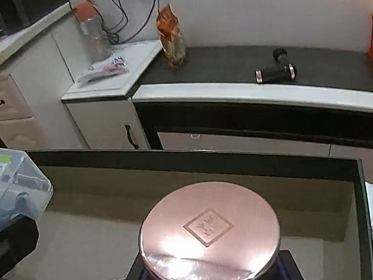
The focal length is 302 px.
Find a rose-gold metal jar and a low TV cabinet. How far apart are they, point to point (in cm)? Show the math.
Rose-gold metal jar: at (209, 267), depth ≈ 8.8 cm
Low TV cabinet: at (316, 91), depth ≈ 82.1 cm
Gap across the image ≈ 42.3 cm
Depth gap = 82.1 − 8.8 = 73.3 cm
Straight-line distance = √(gap across the image² + depth gap²) = √(42.3² + 73.3²) = 84.6 cm
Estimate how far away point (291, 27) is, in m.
0.985
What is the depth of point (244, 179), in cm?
19.6
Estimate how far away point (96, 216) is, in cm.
23.9
